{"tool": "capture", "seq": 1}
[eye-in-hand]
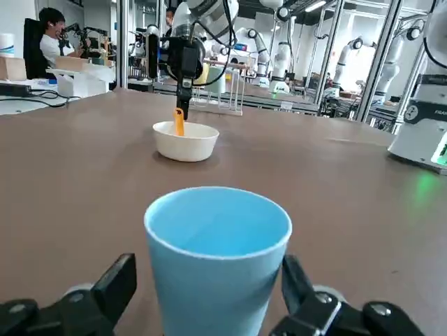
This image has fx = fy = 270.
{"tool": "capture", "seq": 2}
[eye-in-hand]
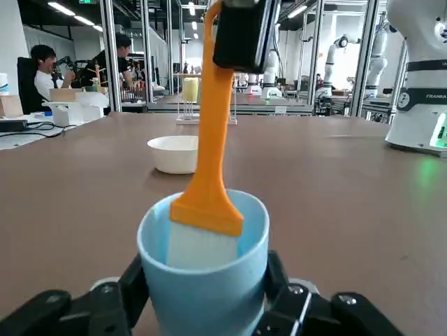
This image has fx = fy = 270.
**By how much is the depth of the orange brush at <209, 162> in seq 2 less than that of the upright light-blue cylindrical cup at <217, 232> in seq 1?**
2.3 inches.

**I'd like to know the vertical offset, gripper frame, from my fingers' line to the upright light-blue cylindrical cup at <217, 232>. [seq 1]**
0.3 inches up.

